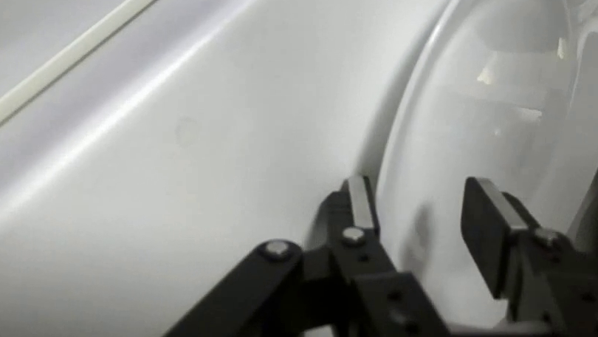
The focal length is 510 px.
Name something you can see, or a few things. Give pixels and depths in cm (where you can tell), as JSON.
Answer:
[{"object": "worktop", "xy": [187, 179], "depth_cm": 12.5}, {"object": "white plate", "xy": [520, 98]}]

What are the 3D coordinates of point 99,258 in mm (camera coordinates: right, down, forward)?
(-45, 20, 118)

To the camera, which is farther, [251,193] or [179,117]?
[251,193]

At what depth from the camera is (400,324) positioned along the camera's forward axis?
89 millimetres

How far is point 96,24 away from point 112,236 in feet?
0.239

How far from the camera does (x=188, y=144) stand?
0.123m

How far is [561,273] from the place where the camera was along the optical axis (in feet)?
0.354

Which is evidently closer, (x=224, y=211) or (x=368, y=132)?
(x=224, y=211)

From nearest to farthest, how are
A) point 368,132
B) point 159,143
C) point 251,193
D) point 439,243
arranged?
point 159,143 < point 251,193 < point 368,132 < point 439,243

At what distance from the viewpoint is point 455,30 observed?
17.0cm

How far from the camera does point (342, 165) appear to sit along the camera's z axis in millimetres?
159

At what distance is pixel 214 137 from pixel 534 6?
0.475 feet

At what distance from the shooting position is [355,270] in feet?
0.371

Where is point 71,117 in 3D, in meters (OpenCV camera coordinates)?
(-0.050, -0.011, 0.113)

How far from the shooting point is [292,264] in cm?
11.6

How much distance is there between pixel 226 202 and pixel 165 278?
2.4 cm

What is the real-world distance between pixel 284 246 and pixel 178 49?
0.172 feet

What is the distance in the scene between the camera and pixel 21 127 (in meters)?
0.120
